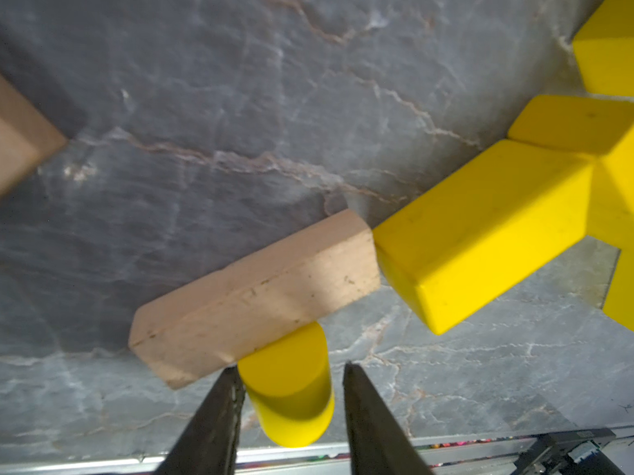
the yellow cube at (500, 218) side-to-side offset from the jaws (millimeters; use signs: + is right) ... 60
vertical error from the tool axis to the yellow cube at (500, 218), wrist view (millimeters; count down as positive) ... -55
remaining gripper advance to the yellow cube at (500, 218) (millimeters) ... 8
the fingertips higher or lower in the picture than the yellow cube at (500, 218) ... lower
